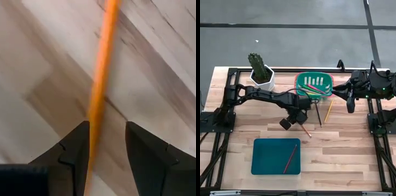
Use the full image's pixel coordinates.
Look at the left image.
Q1. Within 4 centimeters, is the end effector aimed at the orange pencil at pixel 101,81?
A1. Yes

Q2. What is the forward (approach-axis) distance from the jaw tips to the orange pencil at pixel 101,81 in cm?
A2. 2.0 centimeters

